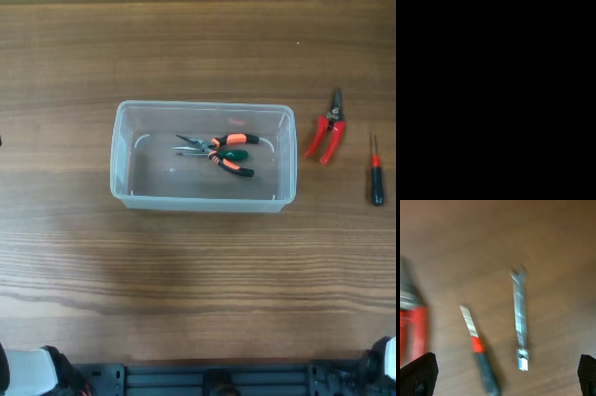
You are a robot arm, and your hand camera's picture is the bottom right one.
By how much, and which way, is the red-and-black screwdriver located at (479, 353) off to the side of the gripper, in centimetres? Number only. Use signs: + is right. -4
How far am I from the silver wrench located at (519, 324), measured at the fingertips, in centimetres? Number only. 17
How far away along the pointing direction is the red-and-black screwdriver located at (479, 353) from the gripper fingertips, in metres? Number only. 0.13
